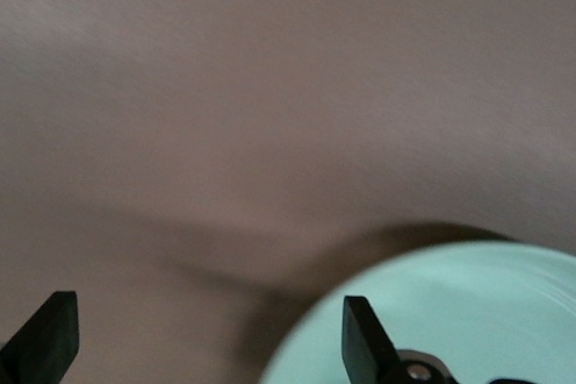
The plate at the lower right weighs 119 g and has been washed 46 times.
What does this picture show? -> A pale green plate lies partly in view on a plain brownish surface, with the dark jaws of a gripper along the bottom edge.
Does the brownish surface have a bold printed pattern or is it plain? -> It's plain.
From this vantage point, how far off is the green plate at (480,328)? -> I'd estimate 203 mm.
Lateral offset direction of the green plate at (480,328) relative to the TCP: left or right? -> Pretty sure it's right.
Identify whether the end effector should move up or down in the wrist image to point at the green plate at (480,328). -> In the picture, down.
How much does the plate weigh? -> 119 g
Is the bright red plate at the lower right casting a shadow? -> Yes, but the plate is pale green, not red.
